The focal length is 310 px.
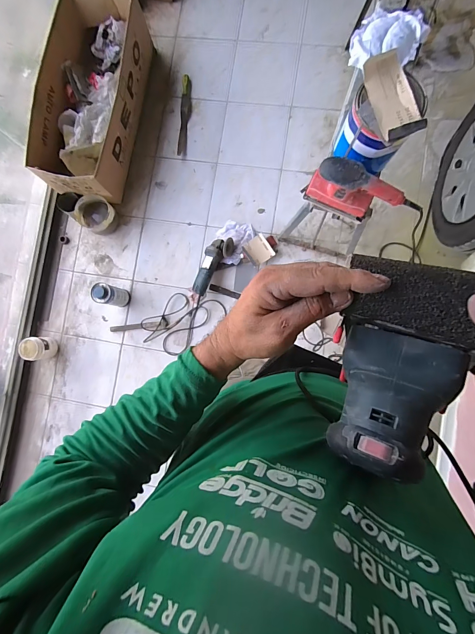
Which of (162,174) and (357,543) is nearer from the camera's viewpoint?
(357,543)

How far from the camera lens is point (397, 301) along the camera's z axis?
0.26m

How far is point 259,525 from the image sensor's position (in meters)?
0.19

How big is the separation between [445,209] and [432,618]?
1.53 m

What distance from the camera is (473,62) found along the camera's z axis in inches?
64.68

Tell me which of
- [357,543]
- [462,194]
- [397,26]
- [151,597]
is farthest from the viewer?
[462,194]

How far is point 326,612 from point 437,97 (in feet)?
6.77

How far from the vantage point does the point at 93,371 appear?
61.78 inches

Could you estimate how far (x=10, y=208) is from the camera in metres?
2.24

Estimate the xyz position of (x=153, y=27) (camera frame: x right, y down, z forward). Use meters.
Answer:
(-0.443, -1.507, 1.605)

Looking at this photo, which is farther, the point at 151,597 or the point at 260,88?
the point at 260,88

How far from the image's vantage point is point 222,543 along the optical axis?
0.18 m

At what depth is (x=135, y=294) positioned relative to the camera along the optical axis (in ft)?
5.00

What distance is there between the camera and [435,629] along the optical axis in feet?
0.58

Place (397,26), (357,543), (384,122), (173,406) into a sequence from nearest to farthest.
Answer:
(357,543), (173,406), (384,122), (397,26)

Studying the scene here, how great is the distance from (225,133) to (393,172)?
2.766ft

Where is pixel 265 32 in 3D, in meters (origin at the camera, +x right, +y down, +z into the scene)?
(0.139, -1.454, 1.597)

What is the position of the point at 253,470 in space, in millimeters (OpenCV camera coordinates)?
(11, 117, 238)

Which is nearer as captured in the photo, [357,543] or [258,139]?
[357,543]

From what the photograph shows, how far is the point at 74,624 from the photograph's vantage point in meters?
0.14

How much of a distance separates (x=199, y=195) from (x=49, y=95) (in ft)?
2.52

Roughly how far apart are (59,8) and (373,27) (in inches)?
51.62

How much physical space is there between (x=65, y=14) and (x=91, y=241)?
38.12 inches
